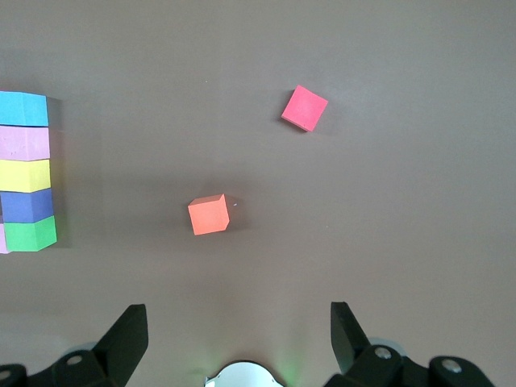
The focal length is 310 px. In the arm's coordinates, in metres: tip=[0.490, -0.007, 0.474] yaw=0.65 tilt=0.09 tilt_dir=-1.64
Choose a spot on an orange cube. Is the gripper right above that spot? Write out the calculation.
Orange cube: pixel (210, 214)
Going straight down, the gripper lands at: (266, 181)
Gap right in the picture ≈ -0.105 m
Gap up in the picture ≈ -0.055 m
Picture right, in the arm's axes = (cos(yaw), sin(yaw)) = (cos(0.65), sin(0.65)) = (0.796, 0.605)
Picture up, in the arm's axes = (-sin(yaw), cos(yaw)) = (-0.605, 0.796)
Move = gap right × picture right + gap up × picture up = -0.105 × (0.796, 0.605) + (-0.055) × (-0.605, 0.796) = (-0.050, -0.107) m
Target = tip + move = (0.490, -0.007) + (-0.050, -0.107) = (0.440, -0.114) m
Length of the move = √((-0.050)² + (-0.107)²) = 0.118 m
Lined up (within 0.02 m)? 0.118 ≥ 0.02, so no
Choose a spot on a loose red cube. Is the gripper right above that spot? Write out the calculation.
Loose red cube: pixel (305, 108)
Going straight down, the gripper lands at: (266, 181)
Gap right in the picture ≈ 0.073 m
Gap up in the picture ≈ 0.136 m
Picture right, in the arm's axes = (cos(yaw), sin(yaw)) = (cos(0.65), sin(0.65)) = (0.796, 0.605)
Picture up, in the arm's axes = (-sin(yaw), cos(yaw)) = (-0.605, 0.796)
Move = gap right × picture right + gap up × picture up = 0.073 × (0.796, 0.605) + 0.136 × (-0.605, 0.796) = (-0.024, 0.152) m
Target = tip + move = (0.490, -0.007) + (-0.024, 0.152) = (0.466, 0.145) m
Length of the move = √((-0.024)² + 0.152²) = 0.154 m
Lined up (within 0.02 m)? 0.154 ≥ 0.02, so no
